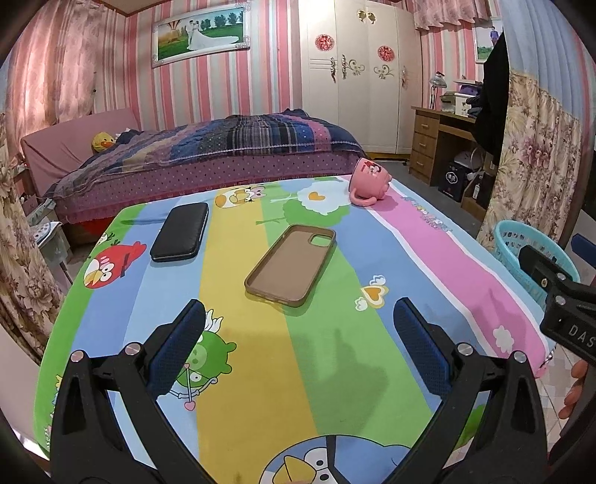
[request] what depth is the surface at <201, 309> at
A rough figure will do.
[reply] 0.1 metres
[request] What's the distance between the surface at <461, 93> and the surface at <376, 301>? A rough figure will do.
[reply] 2.4 metres
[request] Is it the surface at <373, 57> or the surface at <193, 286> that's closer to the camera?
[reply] the surface at <193, 286>
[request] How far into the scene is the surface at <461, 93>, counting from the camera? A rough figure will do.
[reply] 1.4 metres
